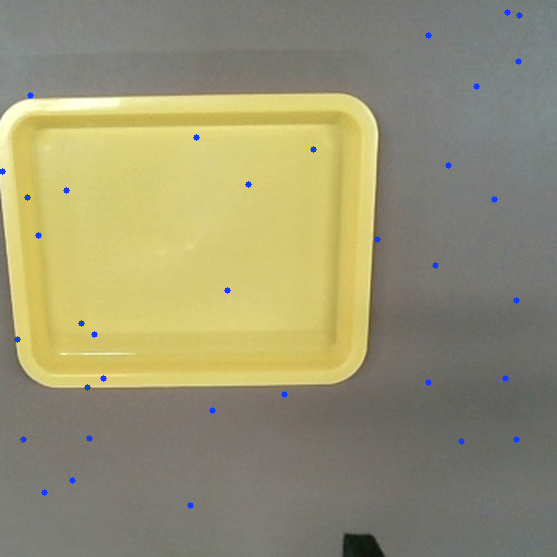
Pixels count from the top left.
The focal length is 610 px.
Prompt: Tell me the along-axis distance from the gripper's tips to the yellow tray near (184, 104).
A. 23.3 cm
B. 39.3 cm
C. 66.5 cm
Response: B.

